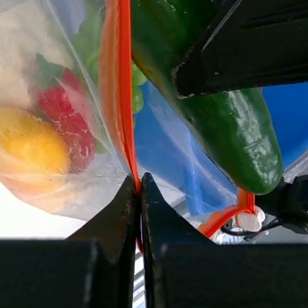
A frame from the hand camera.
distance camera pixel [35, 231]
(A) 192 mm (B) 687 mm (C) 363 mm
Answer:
C
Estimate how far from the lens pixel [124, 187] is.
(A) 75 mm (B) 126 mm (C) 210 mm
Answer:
B
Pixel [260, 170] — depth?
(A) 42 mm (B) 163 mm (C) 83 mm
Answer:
B
